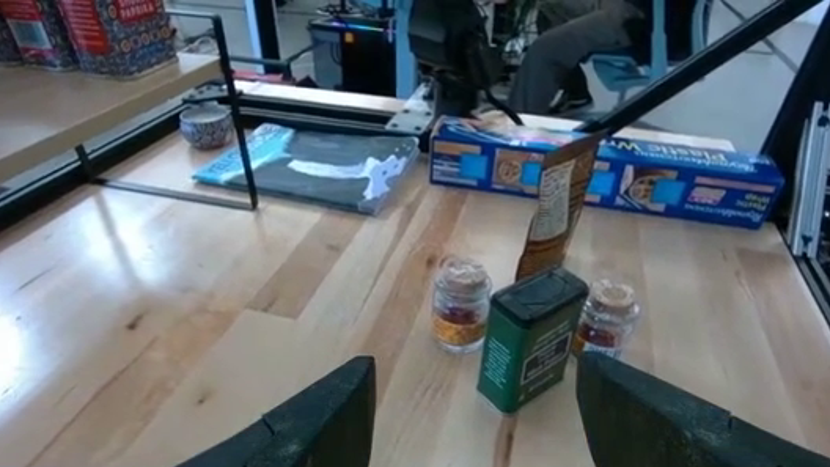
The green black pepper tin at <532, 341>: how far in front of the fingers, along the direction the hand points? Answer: 16.6 cm
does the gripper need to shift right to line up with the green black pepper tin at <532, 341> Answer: yep
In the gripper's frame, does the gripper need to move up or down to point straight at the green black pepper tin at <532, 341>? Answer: down
